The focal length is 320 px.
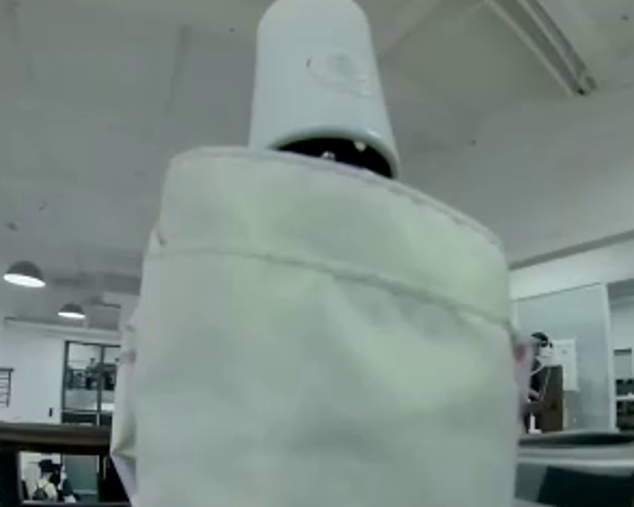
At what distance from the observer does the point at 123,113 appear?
10.074 ft

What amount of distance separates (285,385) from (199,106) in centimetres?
364.8

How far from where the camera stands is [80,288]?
18.088 feet

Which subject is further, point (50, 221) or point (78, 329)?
point (78, 329)

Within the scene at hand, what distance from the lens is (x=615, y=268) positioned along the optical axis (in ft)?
10.104

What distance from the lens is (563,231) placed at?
234.3 centimetres

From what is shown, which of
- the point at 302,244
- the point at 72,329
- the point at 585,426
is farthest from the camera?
the point at 72,329

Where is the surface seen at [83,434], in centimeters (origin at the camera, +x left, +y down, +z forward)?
(70.0, 49.2, 74.2)

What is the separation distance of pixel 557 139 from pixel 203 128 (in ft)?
11.183

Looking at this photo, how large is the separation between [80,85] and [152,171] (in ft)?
4.521

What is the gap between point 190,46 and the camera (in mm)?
2551

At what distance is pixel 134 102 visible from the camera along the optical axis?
2992 millimetres

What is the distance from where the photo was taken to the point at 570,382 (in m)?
3.377

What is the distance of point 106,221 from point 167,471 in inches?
215.97

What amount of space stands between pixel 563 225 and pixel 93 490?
9.536 metres

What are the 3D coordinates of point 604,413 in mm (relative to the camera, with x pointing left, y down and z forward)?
(-3614, 1797, 2870)

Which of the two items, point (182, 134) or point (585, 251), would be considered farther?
point (182, 134)

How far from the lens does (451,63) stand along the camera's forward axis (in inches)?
104.68

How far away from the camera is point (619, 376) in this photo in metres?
3.651

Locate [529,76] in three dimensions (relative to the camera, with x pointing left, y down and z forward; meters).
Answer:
(-1.816, -1.654, 2.511)

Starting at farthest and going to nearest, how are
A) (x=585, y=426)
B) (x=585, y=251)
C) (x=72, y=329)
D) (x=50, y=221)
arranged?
(x=72, y=329)
(x=50, y=221)
(x=585, y=426)
(x=585, y=251)

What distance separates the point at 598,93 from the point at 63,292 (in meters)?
8.047
